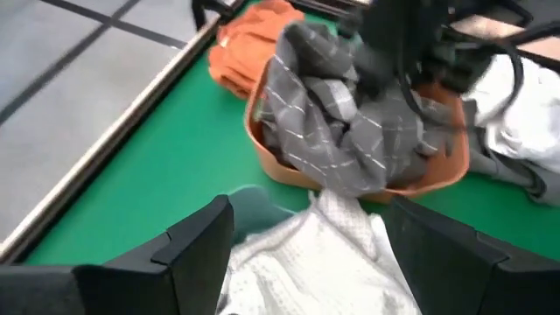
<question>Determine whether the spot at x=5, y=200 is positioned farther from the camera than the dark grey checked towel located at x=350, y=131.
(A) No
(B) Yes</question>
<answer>B</answer>
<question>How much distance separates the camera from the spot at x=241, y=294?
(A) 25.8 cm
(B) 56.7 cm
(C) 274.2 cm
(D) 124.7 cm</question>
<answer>A</answer>
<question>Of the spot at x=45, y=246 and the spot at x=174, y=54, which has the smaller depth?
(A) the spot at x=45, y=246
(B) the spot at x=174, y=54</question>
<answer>A</answer>
